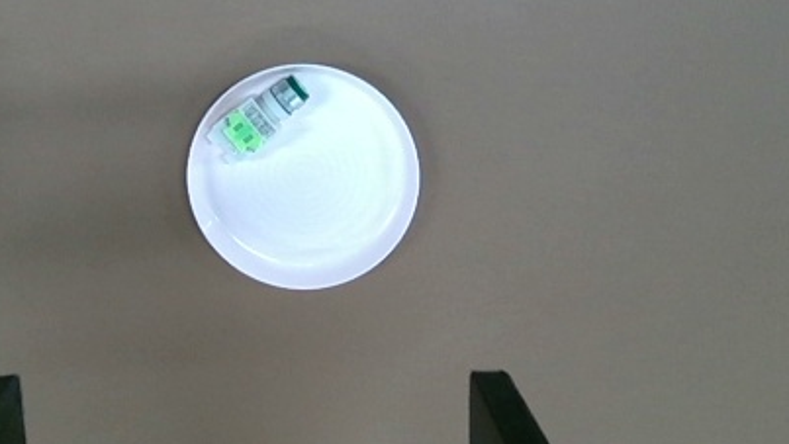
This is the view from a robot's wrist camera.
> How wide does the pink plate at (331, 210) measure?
My estimate is 18 cm.
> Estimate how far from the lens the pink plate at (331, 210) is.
It's 62 cm away.
